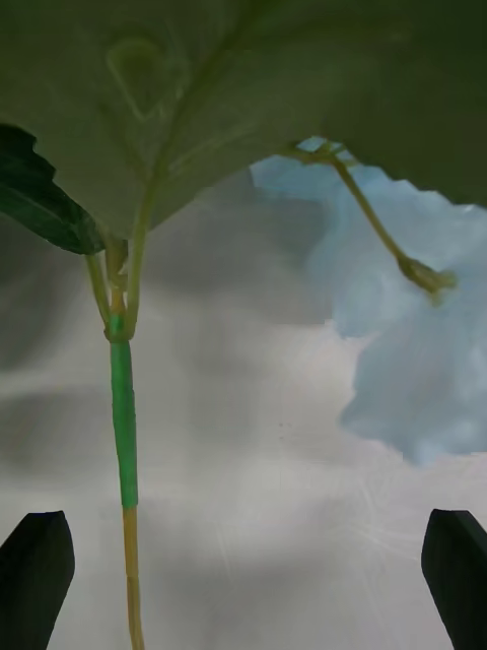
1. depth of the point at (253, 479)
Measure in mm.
128 millimeters
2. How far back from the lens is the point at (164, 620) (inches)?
5.3 inches
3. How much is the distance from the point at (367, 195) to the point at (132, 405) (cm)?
9.6 centimeters
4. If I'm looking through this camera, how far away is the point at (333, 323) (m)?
0.121 meters
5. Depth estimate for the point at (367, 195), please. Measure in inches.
4.6 inches
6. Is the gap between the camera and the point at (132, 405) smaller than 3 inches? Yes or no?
no
